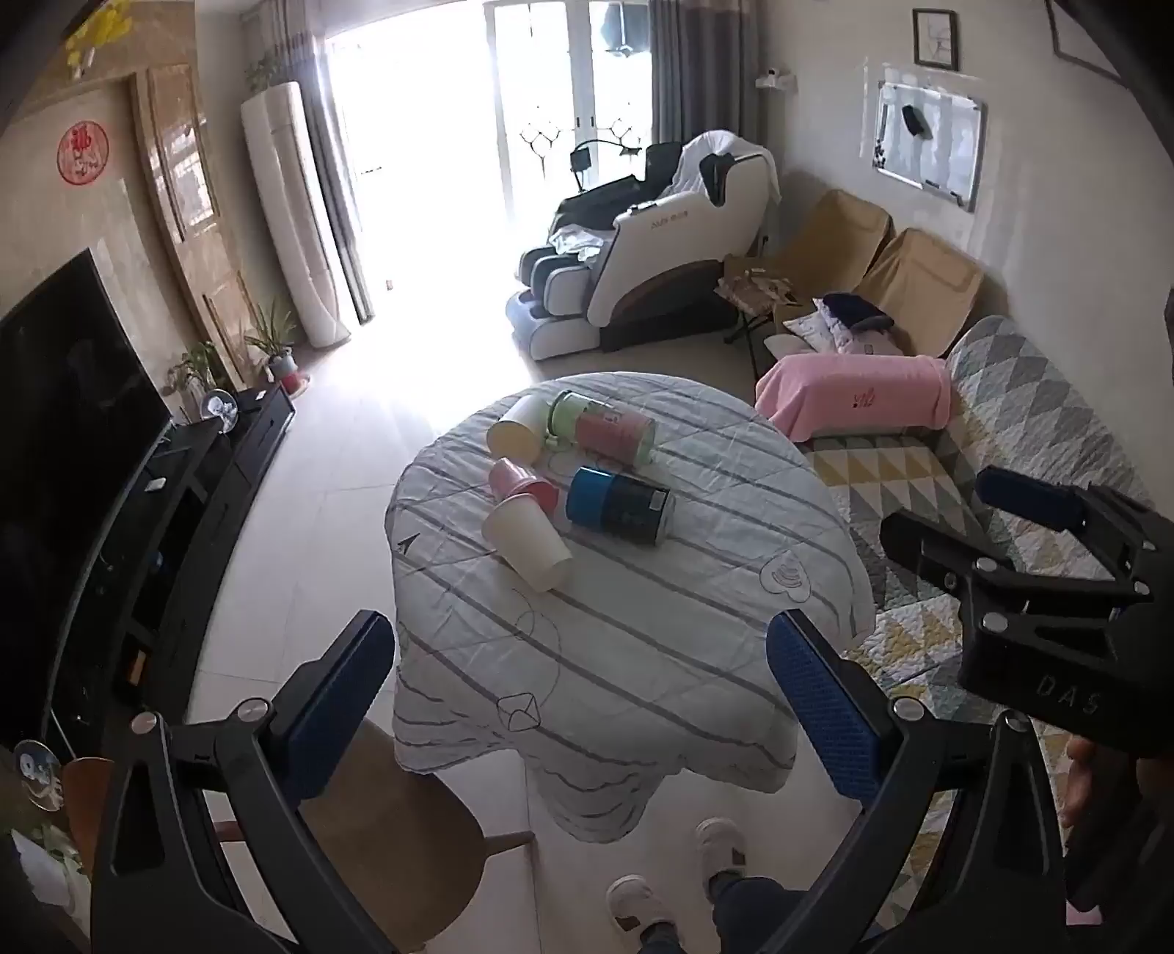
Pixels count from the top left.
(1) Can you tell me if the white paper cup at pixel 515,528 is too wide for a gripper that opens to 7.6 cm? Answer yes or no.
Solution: no
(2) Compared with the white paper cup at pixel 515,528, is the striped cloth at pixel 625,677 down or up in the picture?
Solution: down
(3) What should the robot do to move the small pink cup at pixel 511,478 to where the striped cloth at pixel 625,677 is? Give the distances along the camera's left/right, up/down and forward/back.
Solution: right 11.9 cm / down 18.7 cm / back 11.2 cm
